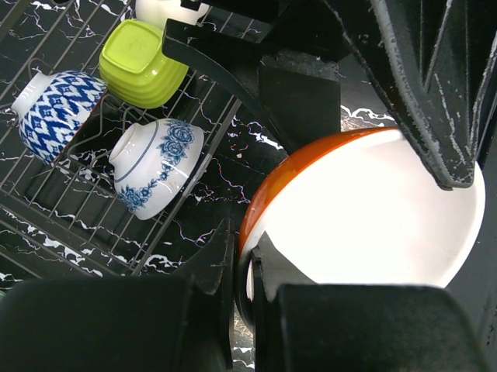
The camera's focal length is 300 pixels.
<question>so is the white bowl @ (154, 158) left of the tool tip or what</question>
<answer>yep</answer>
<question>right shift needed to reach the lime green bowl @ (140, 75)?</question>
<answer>nope</answer>
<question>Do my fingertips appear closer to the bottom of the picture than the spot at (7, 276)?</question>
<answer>nope</answer>
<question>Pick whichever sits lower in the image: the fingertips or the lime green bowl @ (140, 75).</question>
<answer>the fingertips</answer>
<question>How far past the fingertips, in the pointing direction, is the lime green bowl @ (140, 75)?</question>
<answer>23.9 cm</answer>
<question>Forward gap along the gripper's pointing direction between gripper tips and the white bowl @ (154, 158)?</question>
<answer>11.8 cm</answer>
